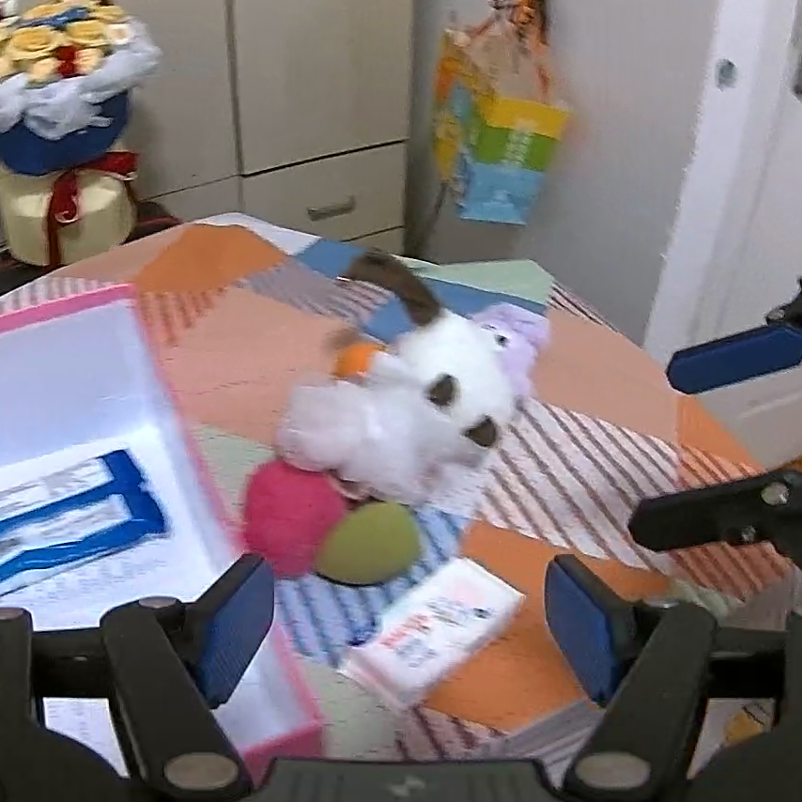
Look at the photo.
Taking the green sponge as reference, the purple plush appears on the right side in the photo.
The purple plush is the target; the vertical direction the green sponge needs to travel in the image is up.
